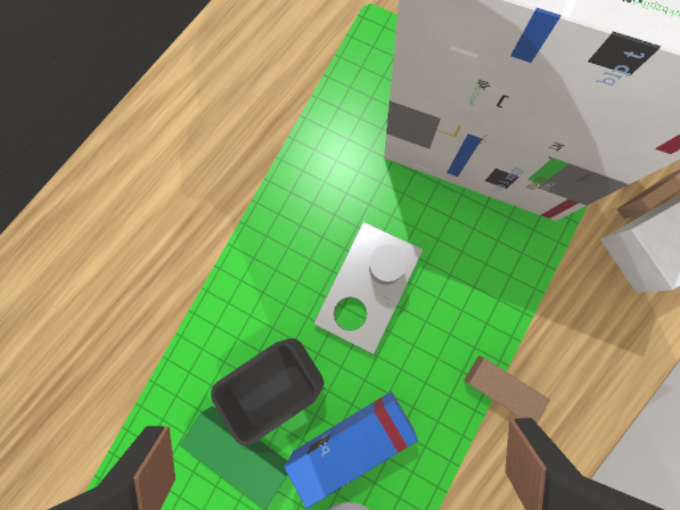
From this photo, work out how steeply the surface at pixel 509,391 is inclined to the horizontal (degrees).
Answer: approx. 0 degrees
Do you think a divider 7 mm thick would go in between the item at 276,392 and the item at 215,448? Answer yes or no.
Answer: no
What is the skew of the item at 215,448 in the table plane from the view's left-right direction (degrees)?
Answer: approx. 33 degrees
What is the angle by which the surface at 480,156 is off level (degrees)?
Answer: approx. 90 degrees
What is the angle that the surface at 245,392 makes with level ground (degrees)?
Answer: approx. 0 degrees
